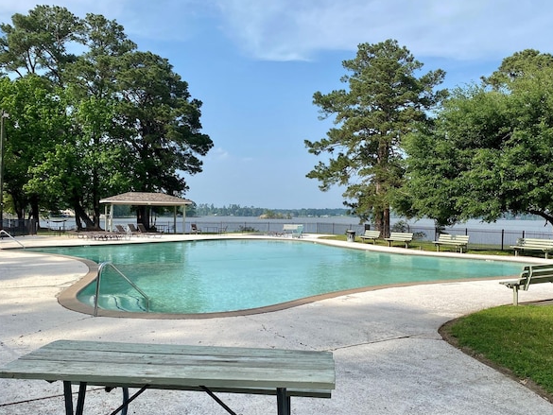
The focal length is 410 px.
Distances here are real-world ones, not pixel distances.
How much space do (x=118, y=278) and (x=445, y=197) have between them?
13838mm

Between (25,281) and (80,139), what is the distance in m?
24.3

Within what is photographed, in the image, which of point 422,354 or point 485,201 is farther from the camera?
point 485,201

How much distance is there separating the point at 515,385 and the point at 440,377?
641 millimetres

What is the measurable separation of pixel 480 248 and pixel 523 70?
36.7 feet

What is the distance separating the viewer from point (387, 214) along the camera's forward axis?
1012 inches

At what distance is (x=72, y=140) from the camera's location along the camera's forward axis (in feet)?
102

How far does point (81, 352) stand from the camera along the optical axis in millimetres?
2594

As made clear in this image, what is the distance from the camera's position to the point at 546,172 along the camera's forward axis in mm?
15877

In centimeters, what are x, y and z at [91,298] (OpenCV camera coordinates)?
(-377, 185, 851)

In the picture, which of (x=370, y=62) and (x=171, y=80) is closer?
(x=370, y=62)

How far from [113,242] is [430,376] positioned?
19.9 meters

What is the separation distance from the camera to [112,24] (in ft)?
119

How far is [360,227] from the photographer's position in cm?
3246

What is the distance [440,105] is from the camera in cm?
2457

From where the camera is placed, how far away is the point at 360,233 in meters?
31.5

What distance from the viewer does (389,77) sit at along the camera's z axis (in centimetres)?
2570

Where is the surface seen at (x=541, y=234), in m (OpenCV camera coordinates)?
(16.23, 1.68, 25.18)

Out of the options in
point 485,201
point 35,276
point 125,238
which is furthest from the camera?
point 125,238

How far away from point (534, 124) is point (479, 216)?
433cm

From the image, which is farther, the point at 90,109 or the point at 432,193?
the point at 90,109

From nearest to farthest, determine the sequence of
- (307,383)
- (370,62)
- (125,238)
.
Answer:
(307,383), (125,238), (370,62)

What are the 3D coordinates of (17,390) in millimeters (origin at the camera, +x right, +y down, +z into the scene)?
(-2145, 1520, 3468)
